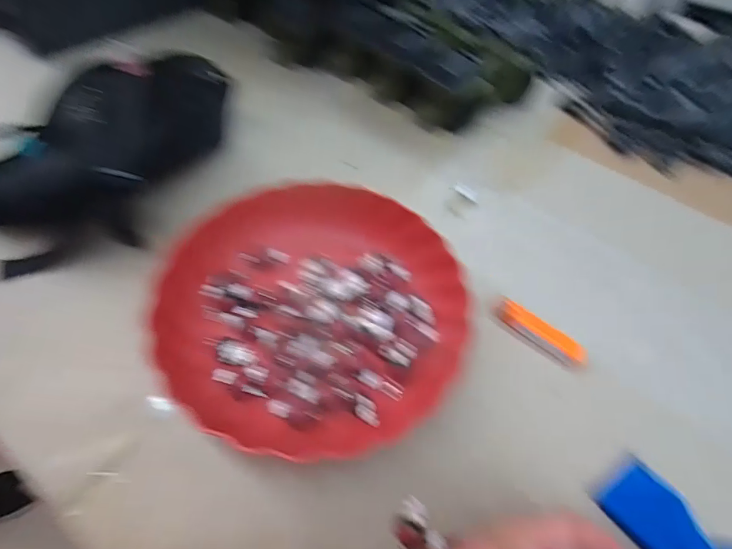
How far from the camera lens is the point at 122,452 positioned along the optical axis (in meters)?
0.295

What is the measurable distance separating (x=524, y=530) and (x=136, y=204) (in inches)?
15.99

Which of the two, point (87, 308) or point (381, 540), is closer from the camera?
point (381, 540)

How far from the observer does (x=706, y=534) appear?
0.288m

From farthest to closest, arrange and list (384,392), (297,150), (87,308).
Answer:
(297,150), (87,308), (384,392)

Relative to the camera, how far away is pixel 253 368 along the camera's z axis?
1.072 feet

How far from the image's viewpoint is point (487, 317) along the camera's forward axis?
1.233 feet

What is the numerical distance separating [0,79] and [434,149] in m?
0.689

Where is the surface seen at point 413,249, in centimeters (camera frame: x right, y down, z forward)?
(4.3, -2.3, 38.0)

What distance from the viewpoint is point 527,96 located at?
0.594 metres

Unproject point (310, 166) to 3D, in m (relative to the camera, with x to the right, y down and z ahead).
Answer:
(-0.068, -0.131, 0.499)

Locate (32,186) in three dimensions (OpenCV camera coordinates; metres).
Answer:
(-0.313, -0.083, 0.387)

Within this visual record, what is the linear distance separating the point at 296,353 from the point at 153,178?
223 millimetres

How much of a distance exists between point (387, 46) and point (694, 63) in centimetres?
47.5

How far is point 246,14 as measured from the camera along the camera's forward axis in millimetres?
633

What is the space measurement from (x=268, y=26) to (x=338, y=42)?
0.125 m

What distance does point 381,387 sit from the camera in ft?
1.072

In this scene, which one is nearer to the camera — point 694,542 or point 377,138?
point 694,542

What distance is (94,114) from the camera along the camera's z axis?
14.37 inches

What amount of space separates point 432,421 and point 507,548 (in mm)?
106

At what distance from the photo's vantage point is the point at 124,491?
280 millimetres

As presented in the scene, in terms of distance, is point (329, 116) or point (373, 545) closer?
point (373, 545)

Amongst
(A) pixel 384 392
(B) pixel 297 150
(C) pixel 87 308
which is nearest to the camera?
(A) pixel 384 392
